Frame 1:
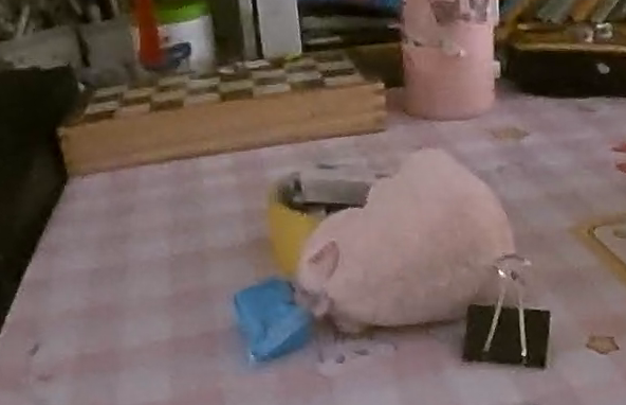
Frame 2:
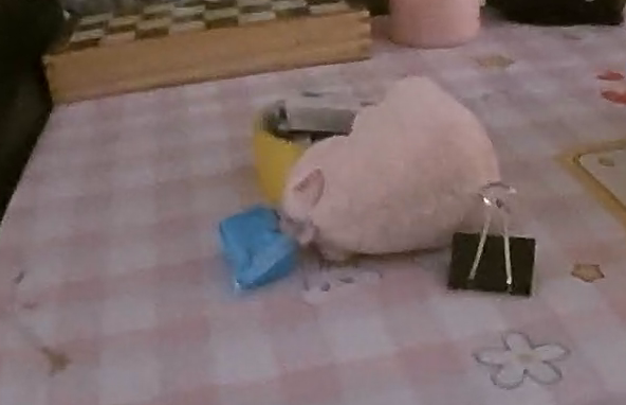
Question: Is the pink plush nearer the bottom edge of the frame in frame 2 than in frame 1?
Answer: No

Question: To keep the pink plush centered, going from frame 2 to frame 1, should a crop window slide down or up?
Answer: Down

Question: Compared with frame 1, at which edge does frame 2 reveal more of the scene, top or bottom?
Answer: Bottom

